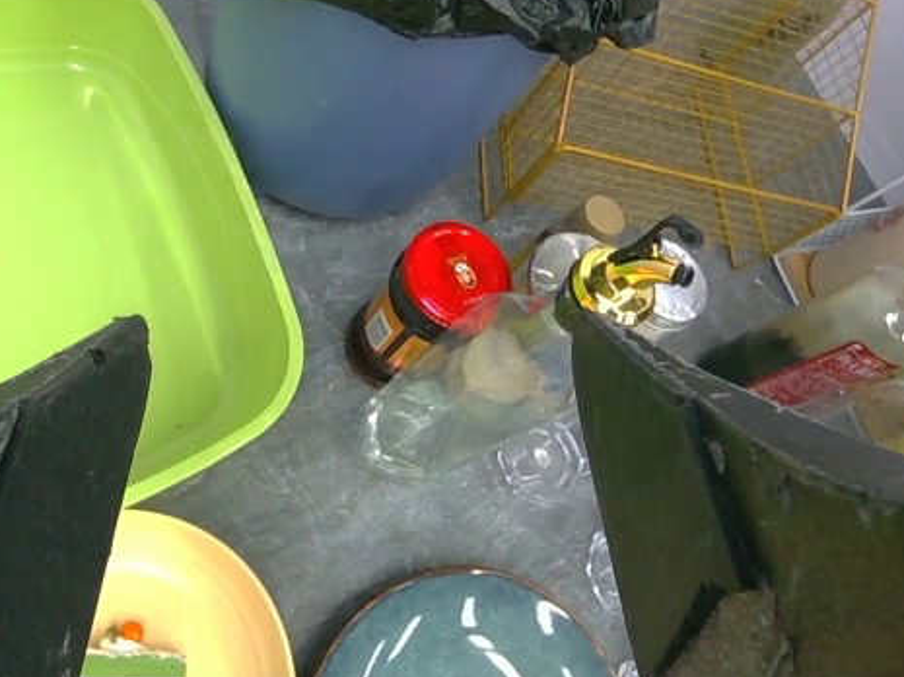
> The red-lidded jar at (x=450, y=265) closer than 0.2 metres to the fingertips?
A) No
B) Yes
A
